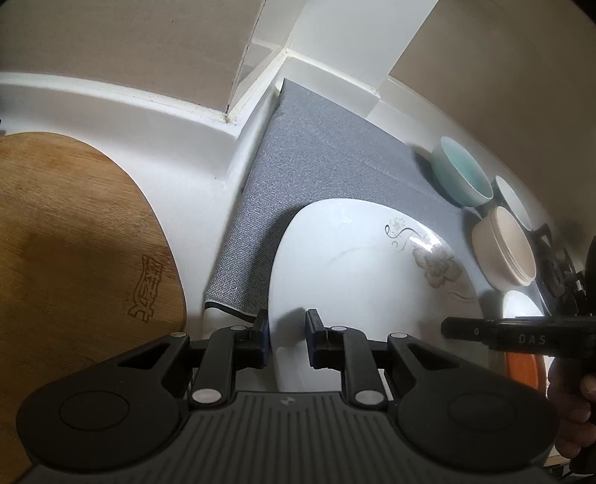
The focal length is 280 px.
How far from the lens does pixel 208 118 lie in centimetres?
17.7

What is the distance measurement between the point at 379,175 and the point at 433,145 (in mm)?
258

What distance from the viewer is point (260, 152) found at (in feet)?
0.766

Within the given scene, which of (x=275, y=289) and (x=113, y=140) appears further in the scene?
(x=113, y=140)

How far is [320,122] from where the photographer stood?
294 mm

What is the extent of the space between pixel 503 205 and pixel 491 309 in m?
0.184

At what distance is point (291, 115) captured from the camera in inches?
10.78

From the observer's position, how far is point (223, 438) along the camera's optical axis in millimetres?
46

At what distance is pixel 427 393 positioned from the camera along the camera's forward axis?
0.057m

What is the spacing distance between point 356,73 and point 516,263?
1.090 ft

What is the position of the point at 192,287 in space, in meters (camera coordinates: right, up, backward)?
(-0.062, -0.025, -0.167)

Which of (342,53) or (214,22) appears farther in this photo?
(342,53)

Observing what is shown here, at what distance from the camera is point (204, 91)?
0.164 metres

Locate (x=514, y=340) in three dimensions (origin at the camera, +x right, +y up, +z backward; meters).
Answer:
(0.153, -0.064, -0.136)

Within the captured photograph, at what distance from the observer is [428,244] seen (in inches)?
9.08

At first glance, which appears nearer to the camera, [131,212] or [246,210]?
[131,212]

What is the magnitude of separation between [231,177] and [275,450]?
20.7cm

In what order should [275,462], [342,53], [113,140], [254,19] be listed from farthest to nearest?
[342,53], [113,140], [254,19], [275,462]

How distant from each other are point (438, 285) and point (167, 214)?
0.232 meters

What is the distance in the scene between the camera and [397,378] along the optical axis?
0.077 meters

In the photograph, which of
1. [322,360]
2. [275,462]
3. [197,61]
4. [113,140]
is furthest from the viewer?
[113,140]

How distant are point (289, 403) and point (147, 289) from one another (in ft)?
0.381

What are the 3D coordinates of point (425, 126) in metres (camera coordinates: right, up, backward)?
(0.279, 0.251, -0.489)
